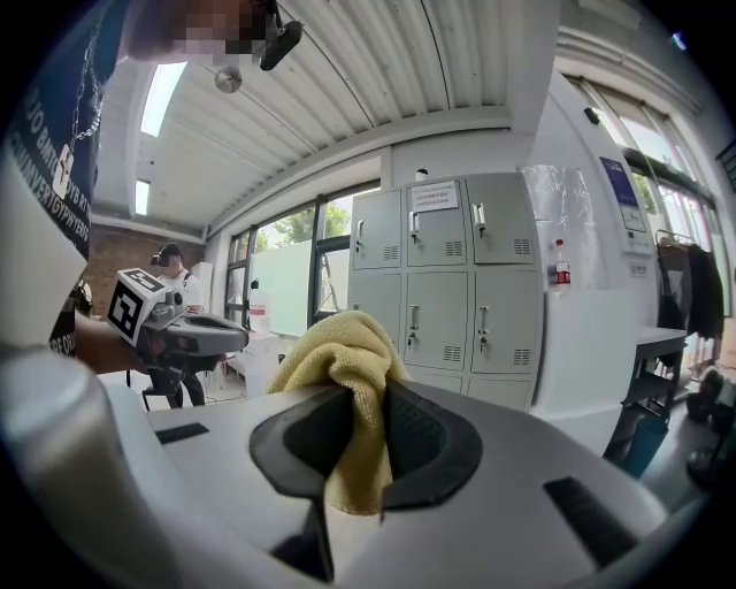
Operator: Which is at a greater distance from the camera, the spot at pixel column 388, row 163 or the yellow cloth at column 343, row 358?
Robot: Probably the spot at pixel column 388, row 163.
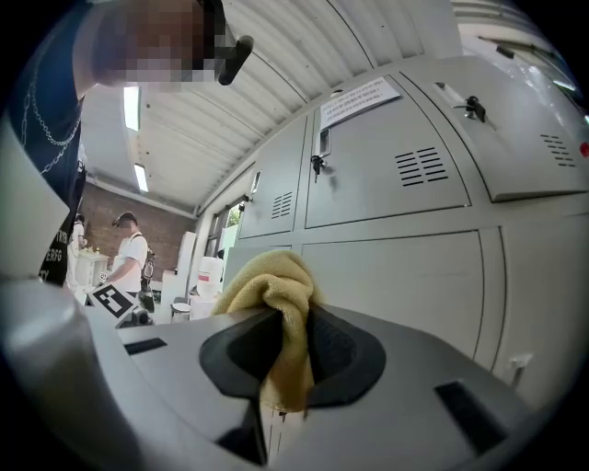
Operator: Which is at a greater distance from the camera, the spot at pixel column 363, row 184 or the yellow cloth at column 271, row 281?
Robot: Probably the spot at pixel column 363, row 184.
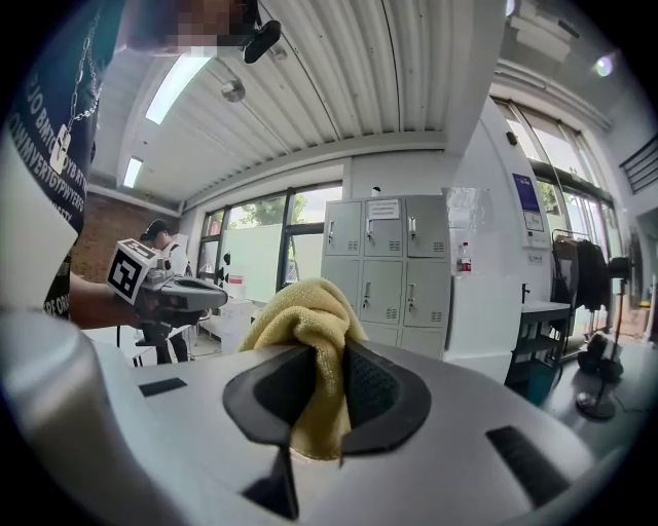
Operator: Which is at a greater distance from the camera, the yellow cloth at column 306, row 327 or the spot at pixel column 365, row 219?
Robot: Probably the spot at pixel column 365, row 219.
